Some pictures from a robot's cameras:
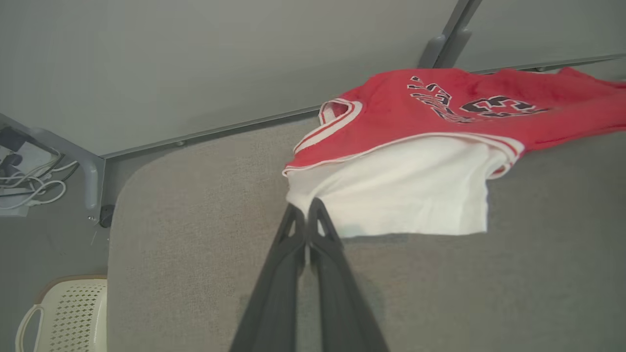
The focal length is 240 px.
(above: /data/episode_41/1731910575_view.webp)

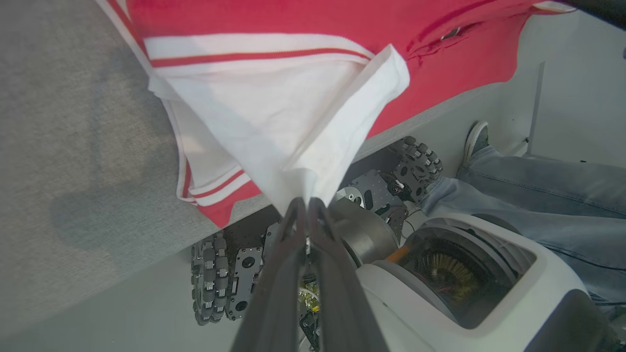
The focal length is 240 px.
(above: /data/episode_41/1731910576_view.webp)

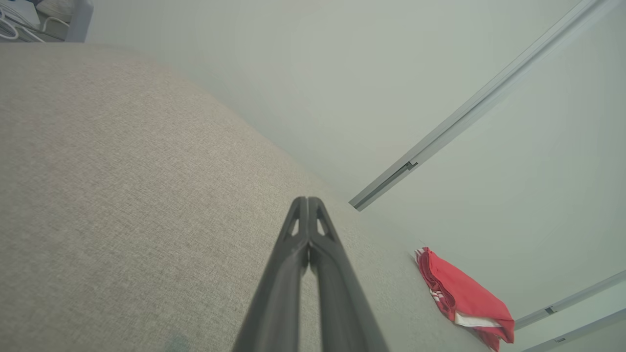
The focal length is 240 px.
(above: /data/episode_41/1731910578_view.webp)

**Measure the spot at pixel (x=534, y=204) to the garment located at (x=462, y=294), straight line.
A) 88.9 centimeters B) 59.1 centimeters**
B) 59.1 centimeters

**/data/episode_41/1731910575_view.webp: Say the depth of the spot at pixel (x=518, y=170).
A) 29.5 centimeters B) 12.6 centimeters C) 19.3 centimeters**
A) 29.5 centimeters

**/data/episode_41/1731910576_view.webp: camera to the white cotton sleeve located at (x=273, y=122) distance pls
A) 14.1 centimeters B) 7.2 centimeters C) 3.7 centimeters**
A) 14.1 centimeters

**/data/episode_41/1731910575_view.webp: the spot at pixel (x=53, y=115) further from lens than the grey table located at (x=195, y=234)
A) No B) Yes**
B) Yes

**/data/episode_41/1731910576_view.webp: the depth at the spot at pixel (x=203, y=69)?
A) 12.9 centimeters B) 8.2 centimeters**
A) 12.9 centimeters

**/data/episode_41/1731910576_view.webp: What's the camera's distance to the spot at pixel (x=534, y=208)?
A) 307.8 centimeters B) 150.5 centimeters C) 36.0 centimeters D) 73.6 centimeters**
D) 73.6 centimeters

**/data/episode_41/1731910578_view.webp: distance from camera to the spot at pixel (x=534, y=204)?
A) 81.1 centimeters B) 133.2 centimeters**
A) 81.1 centimeters

